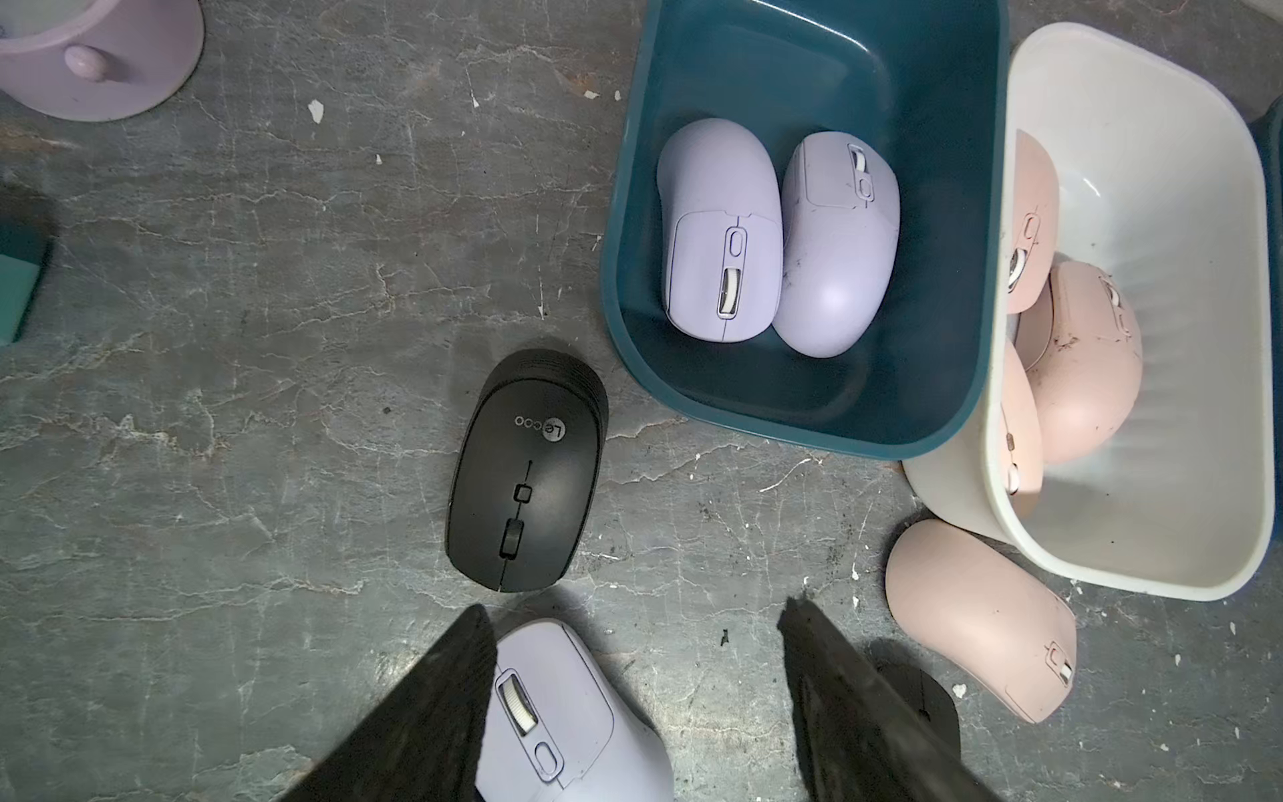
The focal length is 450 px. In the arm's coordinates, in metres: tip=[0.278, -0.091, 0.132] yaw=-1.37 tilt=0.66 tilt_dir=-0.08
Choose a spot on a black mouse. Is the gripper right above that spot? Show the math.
Black mouse: pixel (536, 430)
Where the gripper would land: (587, 541)
Offset right in the picture ≈ -0.024 m
Offset up in the picture ≈ 0.047 m
Picture right, in the arm's axes = (cos(yaw), sin(yaw)) = (cos(-1.37), sin(-1.37)) = (0.199, -0.980)
Picture up, in the arm's axes = (-sin(yaw), cos(yaw)) = (0.980, 0.199)
Move = offset right × picture right + offset up × picture up = -0.024 × (0.199, -0.980) + 0.047 × (0.980, 0.199) = (0.041, 0.033) m
New position = tip + move = (0.278, -0.091) + (0.041, 0.033) = (0.319, -0.058) m
Distance to move = √(0.041² + 0.033²) = 0.053 m
Lined up (within 0.02 m)? 0.053 ≥ 0.02, so no
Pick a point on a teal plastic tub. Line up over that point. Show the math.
Teal plastic tub: pixel (893, 73)
Where the gripper would land: (587, 541)
Offset right in the picture ≈ 0.173 m
Offset up in the picture ≈ 0.241 m
Picture right, in the arm's axes = (cos(yaw), sin(yaw)) = (cos(-1.37), sin(-1.37)) = (0.199, -0.980)
Picture up, in the arm's axes = (-sin(yaw), cos(yaw)) = (0.980, 0.199)
Move = offset right × picture right + offset up × picture up = 0.173 × (0.199, -0.980) + 0.241 × (0.980, 0.199) = (0.271, -0.122) m
New position = tip + move = (0.278, -0.091) + (0.271, -0.122) = (0.549, -0.213) m
Distance to move = √(0.271² + (-0.122)²) = 0.297 m
Lined up before moving (within 0.02 m)? 0.297 ≥ 0.02, so no
